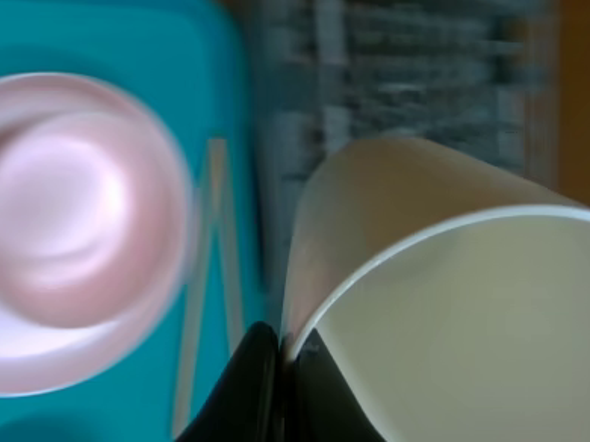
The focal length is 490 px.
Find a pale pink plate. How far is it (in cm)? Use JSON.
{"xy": [20, 232], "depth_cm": 28.3}
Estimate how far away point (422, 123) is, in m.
0.56
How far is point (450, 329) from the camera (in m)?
0.13
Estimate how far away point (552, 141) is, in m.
0.86
